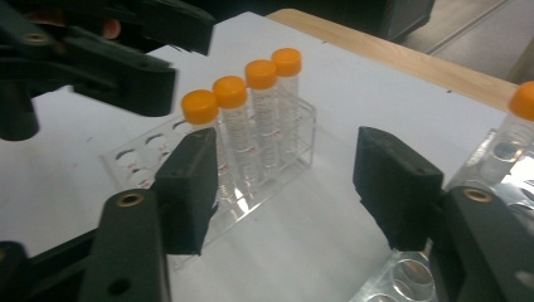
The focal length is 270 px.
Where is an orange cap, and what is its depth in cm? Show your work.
Location: (286, 58)
Endpoints: (273, 62), (300, 62)
Size in the image = 300 − 273 = 27 px
True size ≈ 1.8 cm
Distance from the camera = focal length × true size / size in the image = 270 × 1.8 / 27 = 18.0 cm
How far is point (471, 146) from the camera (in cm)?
27.5
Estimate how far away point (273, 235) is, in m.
0.228
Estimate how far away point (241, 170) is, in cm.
21.2
